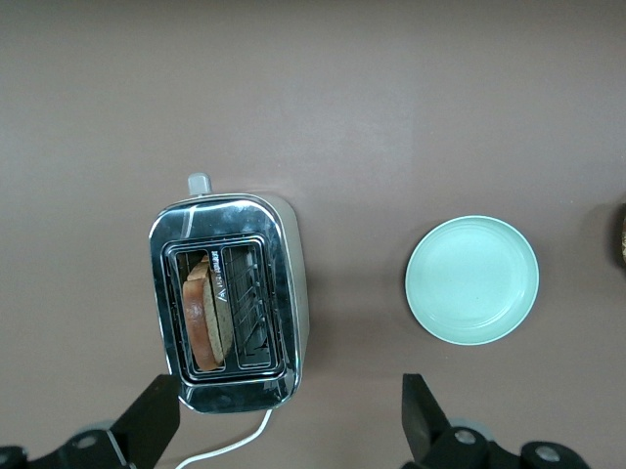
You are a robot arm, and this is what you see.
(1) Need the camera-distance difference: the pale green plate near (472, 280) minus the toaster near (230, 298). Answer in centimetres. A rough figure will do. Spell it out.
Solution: Fifteen centimetres.
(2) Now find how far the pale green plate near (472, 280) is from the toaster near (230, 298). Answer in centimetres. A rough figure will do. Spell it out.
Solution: Thirty-seven centimetres.
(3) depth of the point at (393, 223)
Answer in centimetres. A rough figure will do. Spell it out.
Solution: Fifty-eight centimetres.
